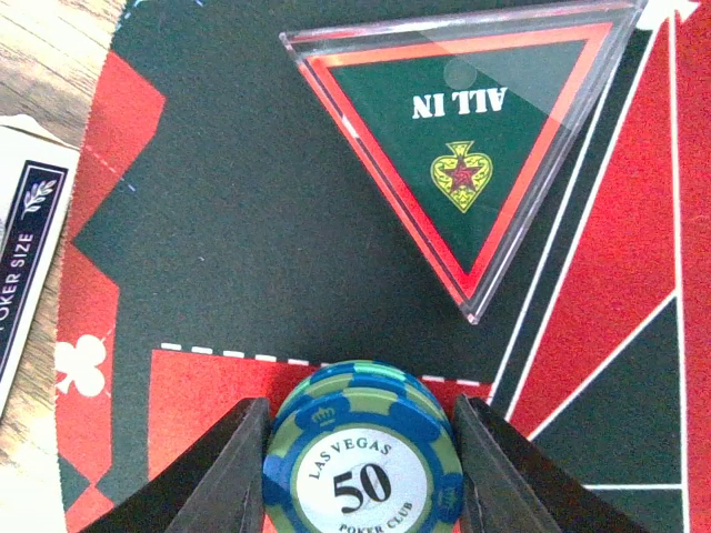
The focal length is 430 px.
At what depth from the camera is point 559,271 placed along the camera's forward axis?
92 millimetres

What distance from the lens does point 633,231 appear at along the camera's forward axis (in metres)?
0.090

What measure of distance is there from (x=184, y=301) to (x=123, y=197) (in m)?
0.028

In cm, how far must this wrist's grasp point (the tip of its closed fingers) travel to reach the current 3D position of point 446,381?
2.1

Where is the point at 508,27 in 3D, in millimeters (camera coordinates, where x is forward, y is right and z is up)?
(87, 31, 48)

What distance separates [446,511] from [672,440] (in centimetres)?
5.2

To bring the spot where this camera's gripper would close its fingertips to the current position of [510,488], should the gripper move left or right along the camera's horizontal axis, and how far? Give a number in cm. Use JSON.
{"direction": "right", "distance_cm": 2.1}

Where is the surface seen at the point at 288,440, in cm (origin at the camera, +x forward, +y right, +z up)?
(8.3, -1.3, -3.3)

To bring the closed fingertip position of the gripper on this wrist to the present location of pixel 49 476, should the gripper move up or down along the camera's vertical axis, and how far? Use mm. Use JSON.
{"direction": "down", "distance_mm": 19}

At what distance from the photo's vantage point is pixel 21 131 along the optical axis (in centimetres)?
8.7

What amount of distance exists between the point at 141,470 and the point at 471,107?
0.113 meters

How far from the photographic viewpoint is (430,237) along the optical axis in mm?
92

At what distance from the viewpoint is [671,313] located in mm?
91

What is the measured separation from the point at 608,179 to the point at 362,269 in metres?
0.055

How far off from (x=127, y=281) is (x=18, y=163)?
1.26 inches

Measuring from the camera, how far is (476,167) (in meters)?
0.090

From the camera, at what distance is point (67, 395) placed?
10.5 centimetres

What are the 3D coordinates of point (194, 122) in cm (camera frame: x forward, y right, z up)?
(9.8, -3.6, 3.3)

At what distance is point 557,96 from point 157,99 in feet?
0.286

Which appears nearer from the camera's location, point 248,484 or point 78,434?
point 248,484

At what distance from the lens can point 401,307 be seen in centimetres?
9.6

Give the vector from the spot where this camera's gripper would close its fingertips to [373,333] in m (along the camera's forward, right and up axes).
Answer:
(0.002, 0.003, 0.019)

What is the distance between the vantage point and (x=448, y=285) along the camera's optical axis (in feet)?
0.304

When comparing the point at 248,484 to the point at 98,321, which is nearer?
the point at 248,484
